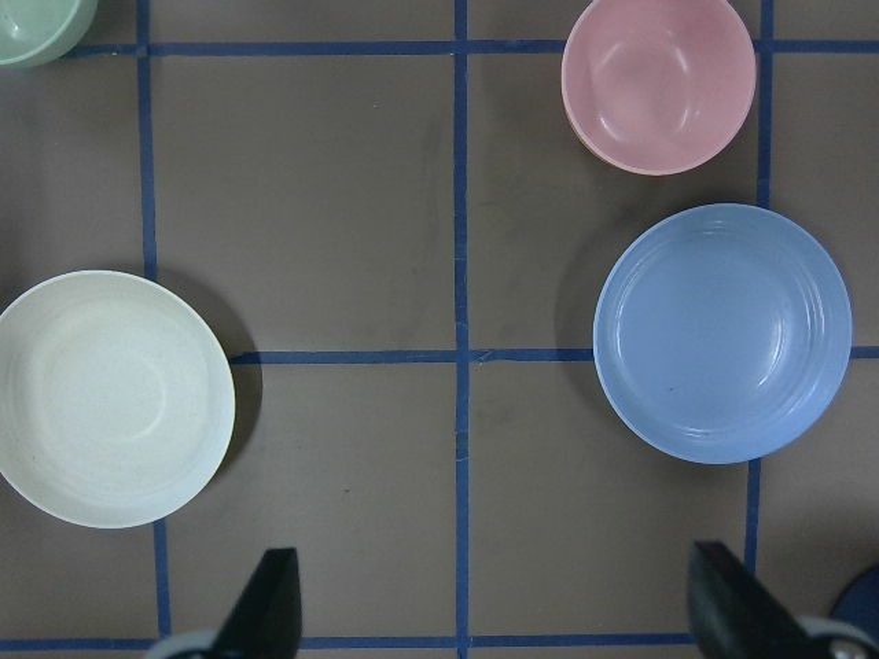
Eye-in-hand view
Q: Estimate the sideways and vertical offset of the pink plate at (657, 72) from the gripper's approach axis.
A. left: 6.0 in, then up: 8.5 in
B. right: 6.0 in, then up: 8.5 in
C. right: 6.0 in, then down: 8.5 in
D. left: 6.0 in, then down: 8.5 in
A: B
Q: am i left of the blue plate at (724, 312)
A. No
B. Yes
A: B
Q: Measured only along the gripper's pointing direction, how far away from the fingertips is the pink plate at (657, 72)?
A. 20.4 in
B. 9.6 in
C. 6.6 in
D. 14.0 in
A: D
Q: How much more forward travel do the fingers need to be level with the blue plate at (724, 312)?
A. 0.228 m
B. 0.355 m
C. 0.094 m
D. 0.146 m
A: B
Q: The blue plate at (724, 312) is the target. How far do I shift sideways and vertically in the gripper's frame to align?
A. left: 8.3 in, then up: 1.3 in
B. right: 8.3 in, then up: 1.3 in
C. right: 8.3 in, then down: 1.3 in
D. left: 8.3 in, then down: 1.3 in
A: B
